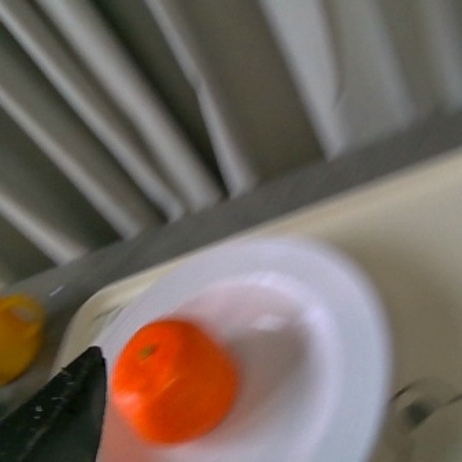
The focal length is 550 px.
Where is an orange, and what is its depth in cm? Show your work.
Position in the image: (174, 376)
Edges: (130, 340), (215, 425)
Apparent size = √((215 - 130)² + (425 - 340)²) = 120 px
Real size ≈ 7.0 cm
Depth = focal length × real size / apparent size = 550 × 7.0 / 120 = 32.1 cm
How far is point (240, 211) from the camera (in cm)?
46.6
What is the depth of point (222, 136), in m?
0.447
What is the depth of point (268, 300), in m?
0.375
